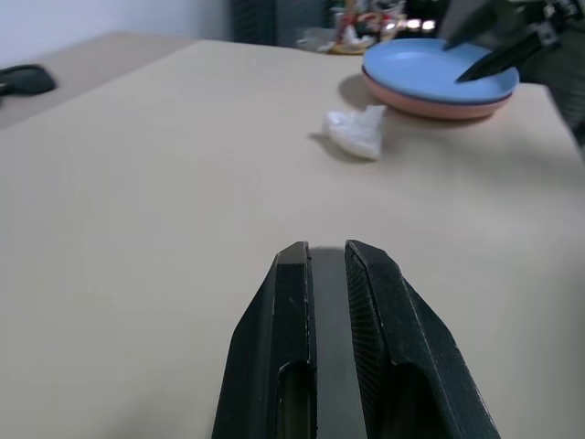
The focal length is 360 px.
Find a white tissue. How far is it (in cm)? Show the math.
Location: (356, 132)
Opposite edges: (324, 126), (381, 133)
Span in the image = √((381 - 324)² + (133 - 126)²) = 57 px
Actual span ≈ 5.5 cm
Depth = focal length · actual span / span in the image = 360 · 5.5 / 57 = 34.7 cm
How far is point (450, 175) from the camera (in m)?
0.320
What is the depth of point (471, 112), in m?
0.386
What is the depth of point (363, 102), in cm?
44.3
